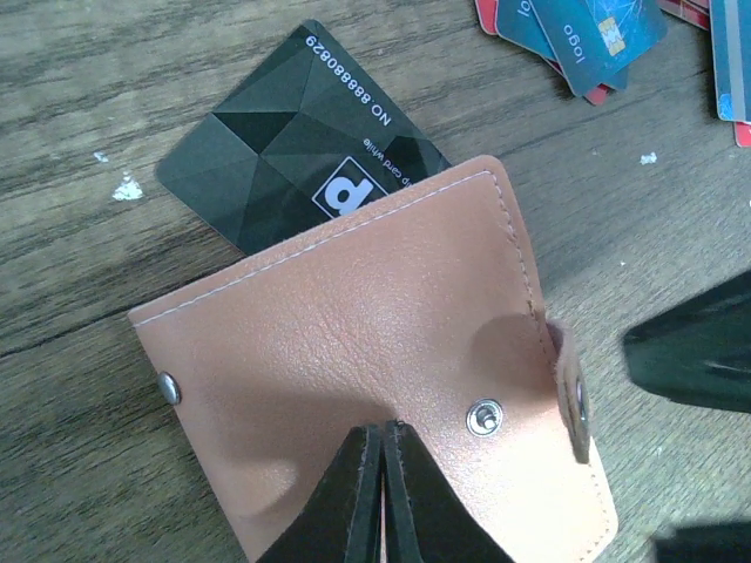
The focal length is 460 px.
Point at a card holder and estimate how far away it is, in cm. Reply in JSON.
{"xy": [400, 310], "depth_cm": 9.4}
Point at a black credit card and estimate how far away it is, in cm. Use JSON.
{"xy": [309, 141], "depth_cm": 10.7}
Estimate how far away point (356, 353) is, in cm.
9.1
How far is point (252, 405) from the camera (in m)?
0.086
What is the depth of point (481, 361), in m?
0.100
